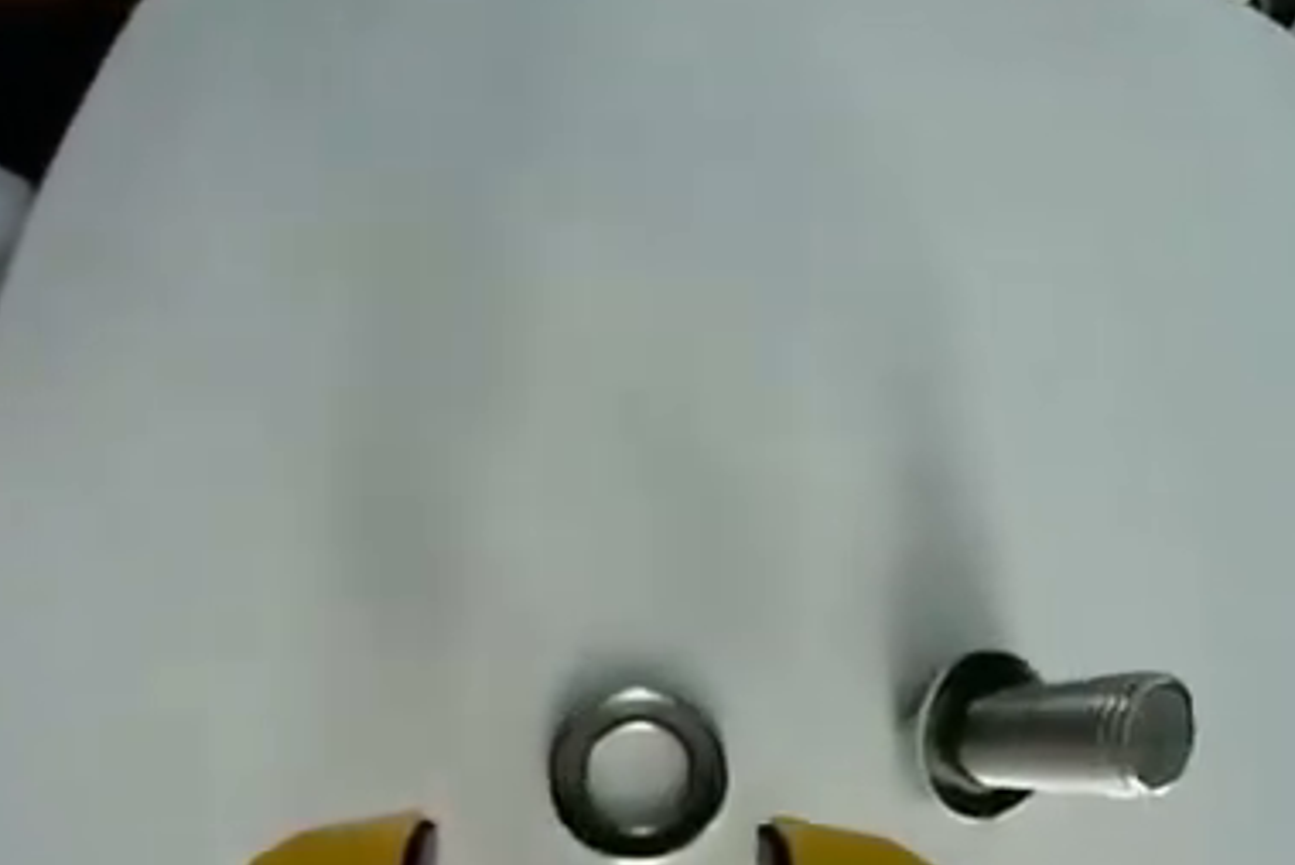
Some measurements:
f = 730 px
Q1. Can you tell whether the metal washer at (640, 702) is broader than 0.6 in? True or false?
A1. True.

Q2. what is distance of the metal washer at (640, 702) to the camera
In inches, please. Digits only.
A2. 5.6

